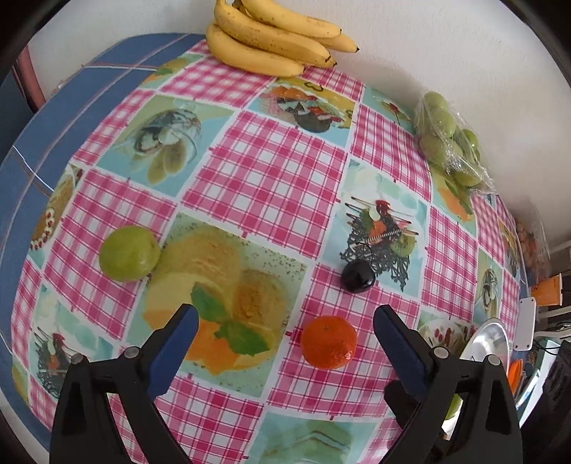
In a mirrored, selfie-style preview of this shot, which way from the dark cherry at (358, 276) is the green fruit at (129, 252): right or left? right
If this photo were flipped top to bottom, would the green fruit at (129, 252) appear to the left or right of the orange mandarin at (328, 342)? left
